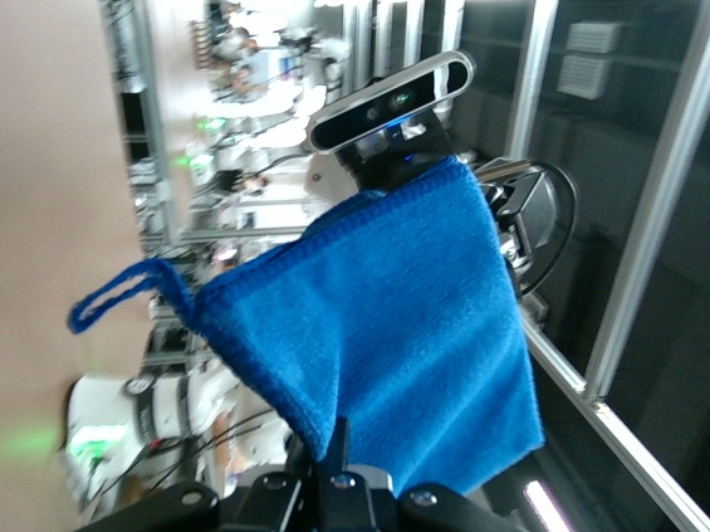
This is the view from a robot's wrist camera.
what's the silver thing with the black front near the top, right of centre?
It looks like a camera bar with rounded ends, with lenses behind a dark front.
Checking: how far is the cloth at pixel (385, 338) from my camera right now in cm? Digits only.
16.8
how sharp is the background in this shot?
Blurry, with some blown-out bright spots
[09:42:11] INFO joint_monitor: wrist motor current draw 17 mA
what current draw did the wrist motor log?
17 mA
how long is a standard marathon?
About 42.2 km
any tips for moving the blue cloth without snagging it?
Keep a firm pinch on it and move slowly so the loop and loose corners don't catch on nearby hardware.
